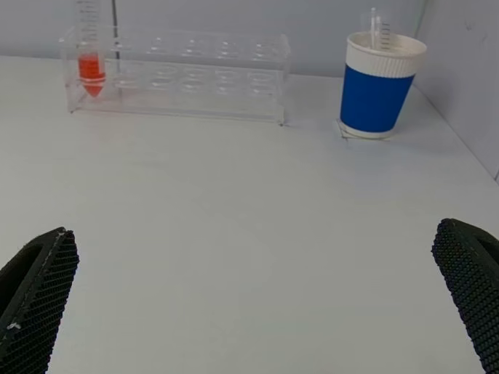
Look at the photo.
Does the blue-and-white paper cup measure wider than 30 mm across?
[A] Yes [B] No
A
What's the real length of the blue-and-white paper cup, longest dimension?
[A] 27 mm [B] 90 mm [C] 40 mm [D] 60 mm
B
